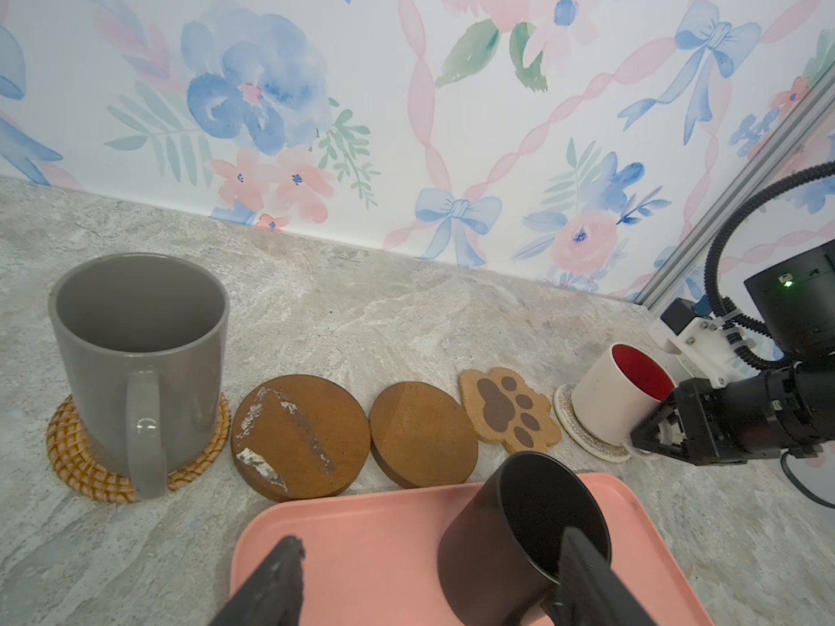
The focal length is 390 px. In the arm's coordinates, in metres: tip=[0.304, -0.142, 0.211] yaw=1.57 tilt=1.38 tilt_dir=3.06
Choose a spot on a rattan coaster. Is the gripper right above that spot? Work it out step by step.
Rattan coaster: pixel (79, 462)
Going straight down, the gripper lands: below the picture
Error right in the picture ≈ -0.161 m
Error up in the picture ≈ 0.110 m
Picture right, in the arm's axes = (cos(yaw), sin(yaw)) = (cos(1.57), sin(1.57)) = (0.001, 1.000)
Picture up, in the arm's axes = (-sin(yaw), cos(yaw)) = (-1.000, 0.001)
Move = error right × picture right + error up × picture up = -0.161 × (0.001, 1.000) + 0.110 × (-1.000, 0.001) = (-0.110, -0.161) m
Goal = tip + move = (0.304, -0.142) + (-0.110, -0.161) = (0.194, -0.303) m
Distance to move = √((-0.110)² + (-0.161)²) = 0.195 m
Lined up (within 0.02 m)? 0.195 ≥ 0.02, so no
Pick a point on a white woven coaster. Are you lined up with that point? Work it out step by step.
White woven coaster: pixel (589, 442)
Going straight down, the gripper lands: below the picture
Error right in the picture ≈ 0.277 m
Error up in the picture ≈ 0.232 m
Picture right, in the arm's axes = (cos(yaw), sin(yaw)) = (cos(1.57), sin(1.57)) = (0.001, 1.000)
Picture up, in the arm's axes = (-sin(yaw), cos(yaw)) = (-1.000, 0.001)
Move = error right × picture right + error up × picture up = 0.277 × (0.001, 1.000) + 0.232 × (-1.000, 0.001) = (-0.232, 0.277) m
Goal = tip + move = (0.304, -0.142) + (-0.232, 0.277) = (0.072, 0.135) m
Distance to move = √((-0.232)² + 0.277²) = 0.361 m
Lined up (within 0.02 m)? 0.361 ≥ 0.02, so no
